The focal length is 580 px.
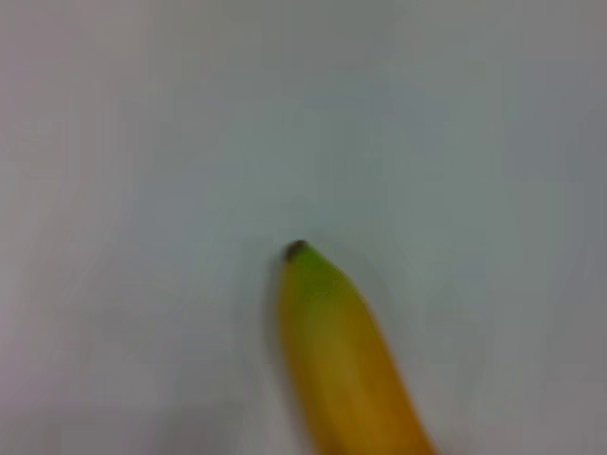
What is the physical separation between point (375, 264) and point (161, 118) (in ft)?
0.339

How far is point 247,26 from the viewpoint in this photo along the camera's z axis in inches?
9.55

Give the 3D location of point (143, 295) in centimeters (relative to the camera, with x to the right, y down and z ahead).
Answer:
(-5.6, 2.4, 21.2)

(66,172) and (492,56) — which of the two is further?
(492,56)

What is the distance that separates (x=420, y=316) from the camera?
0.239 metres

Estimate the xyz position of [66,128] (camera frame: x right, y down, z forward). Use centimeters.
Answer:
(-8.5, -3.8, 21.6)

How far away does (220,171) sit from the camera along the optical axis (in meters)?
0.227

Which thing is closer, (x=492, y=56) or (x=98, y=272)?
(x=98, y=272)

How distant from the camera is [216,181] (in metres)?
0.226

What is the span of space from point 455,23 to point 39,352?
0.739 ft

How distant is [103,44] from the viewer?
226 millimetres

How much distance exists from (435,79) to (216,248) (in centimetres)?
12.7

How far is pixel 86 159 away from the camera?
216 millimetres

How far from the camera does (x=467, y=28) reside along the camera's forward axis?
273mm

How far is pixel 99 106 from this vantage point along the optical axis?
0.723 ft

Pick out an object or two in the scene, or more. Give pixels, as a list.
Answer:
- banana (341,371)

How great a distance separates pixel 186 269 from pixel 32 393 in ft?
0.216
